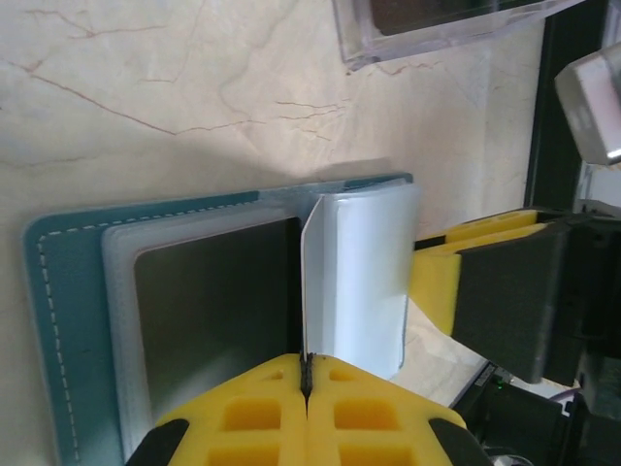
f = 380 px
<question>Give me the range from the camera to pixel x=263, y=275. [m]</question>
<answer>~0.119 metres</answer>
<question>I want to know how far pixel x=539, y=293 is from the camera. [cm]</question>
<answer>~13.6 centimetres</answer>
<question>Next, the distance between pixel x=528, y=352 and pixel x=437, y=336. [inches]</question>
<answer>~4.8 inches</answer>
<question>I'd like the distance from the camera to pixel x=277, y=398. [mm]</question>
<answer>~69 millimetres</answer>
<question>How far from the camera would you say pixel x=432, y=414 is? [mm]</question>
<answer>~63 millimetres</answer>
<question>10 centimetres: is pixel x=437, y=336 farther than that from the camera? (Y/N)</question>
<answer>Y</answer>
